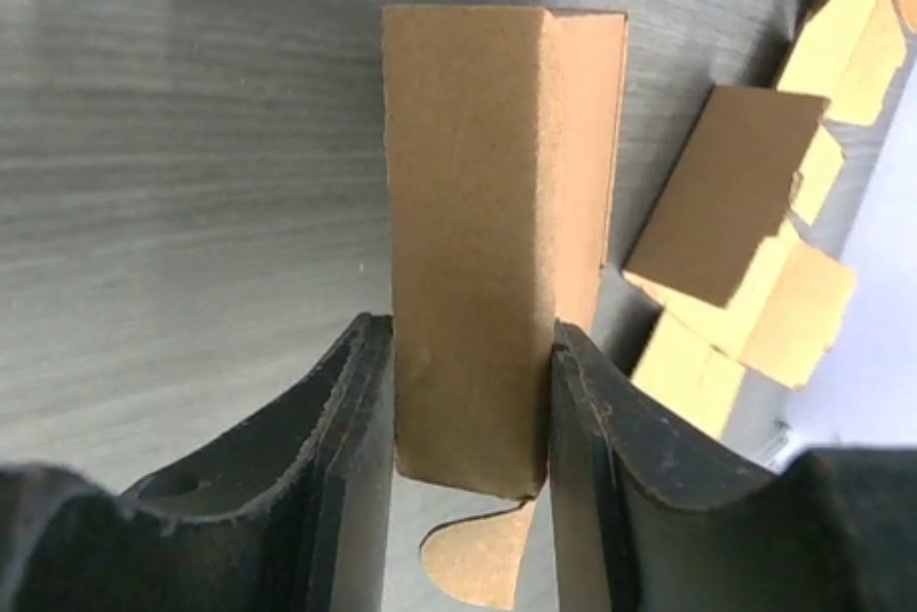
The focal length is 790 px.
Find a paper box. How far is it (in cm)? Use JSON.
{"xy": [504, 95], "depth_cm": 11.8}
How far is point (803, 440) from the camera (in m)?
0.78
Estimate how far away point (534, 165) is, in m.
0.12
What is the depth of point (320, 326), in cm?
22.0
